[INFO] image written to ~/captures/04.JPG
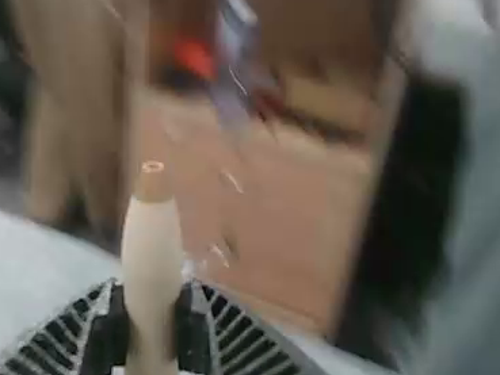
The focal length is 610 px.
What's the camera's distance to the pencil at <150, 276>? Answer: Looks like 121 millimeters.
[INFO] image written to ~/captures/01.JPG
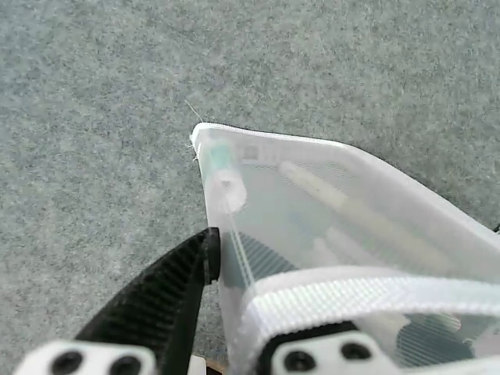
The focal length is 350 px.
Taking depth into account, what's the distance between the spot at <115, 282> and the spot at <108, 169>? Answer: Straight line: 84 millimeters.
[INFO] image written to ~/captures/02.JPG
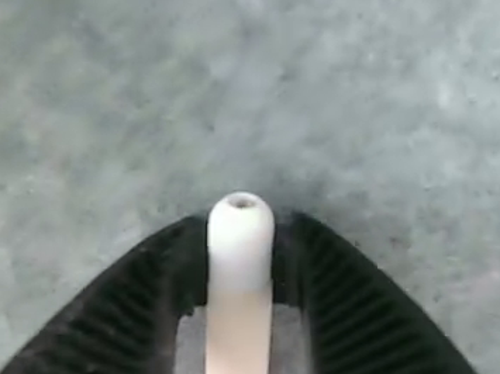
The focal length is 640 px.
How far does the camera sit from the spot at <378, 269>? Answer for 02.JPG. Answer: 108 millimeters.
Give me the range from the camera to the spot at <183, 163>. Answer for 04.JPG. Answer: It's roughly 1269 millimeters from the lens.
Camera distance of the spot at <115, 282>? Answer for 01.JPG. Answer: 266 millimeters.
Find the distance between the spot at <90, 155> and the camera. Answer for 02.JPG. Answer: It's about 110 millimeters away.
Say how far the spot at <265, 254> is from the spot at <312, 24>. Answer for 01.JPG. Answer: It comes to 228 millimeters.
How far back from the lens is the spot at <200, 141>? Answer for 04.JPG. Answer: Maybe 1230 millimeters.
